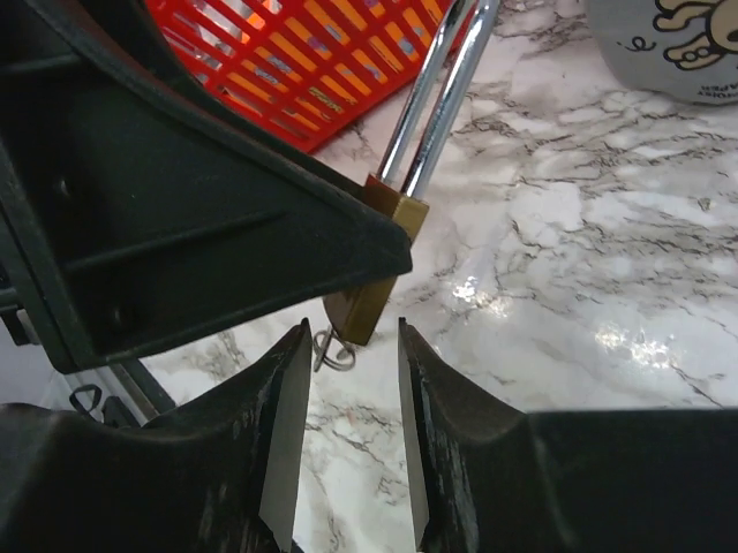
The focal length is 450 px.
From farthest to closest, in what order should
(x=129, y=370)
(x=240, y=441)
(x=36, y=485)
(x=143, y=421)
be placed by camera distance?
1. (x=129, y=370)
2. (x=143, y=421)
3. (x=240, y=441)
4. (x=36, y=485)

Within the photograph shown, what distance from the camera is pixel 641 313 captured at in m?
0.214

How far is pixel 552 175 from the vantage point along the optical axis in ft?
0.862

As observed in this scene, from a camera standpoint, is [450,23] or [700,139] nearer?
[450,23]

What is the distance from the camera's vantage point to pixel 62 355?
0.315 ft

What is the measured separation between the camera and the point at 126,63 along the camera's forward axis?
88mm

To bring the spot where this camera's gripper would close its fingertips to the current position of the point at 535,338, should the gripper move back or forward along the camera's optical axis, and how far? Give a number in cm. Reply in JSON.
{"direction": "forward", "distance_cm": 9.3}

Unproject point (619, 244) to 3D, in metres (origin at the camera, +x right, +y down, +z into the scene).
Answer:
(0.126, -0.017, 0.229)

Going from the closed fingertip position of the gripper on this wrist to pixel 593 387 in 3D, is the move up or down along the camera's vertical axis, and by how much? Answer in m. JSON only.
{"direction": "down", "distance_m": 0.033}

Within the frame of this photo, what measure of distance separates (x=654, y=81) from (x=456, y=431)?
0.236 meters

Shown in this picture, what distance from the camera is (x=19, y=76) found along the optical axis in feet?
0.284

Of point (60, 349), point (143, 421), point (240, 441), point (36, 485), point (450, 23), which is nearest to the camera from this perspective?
point (36, 485)

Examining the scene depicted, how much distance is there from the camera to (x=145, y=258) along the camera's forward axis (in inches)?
4.19

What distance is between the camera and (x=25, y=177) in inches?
3.38

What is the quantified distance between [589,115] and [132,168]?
0.820ft

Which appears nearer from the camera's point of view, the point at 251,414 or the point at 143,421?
the point at 251,414

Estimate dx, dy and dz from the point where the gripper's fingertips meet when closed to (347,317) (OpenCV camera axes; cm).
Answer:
(-0.1, -0.8, -1.4)

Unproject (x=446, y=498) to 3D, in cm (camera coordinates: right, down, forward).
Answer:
(1.0, 3.0, 6.1)

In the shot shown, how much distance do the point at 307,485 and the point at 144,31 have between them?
0.901ft

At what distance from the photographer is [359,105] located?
362 millimetres

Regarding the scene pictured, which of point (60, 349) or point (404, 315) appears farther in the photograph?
point (404, 315)

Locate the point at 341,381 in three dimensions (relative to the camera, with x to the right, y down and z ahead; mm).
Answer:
(-21, 71, 314)

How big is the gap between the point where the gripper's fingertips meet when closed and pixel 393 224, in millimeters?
48

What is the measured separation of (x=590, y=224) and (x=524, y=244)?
0.037 meters

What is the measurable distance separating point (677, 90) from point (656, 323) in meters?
0.113

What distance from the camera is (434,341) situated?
10.97 inches

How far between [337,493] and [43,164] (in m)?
0.259
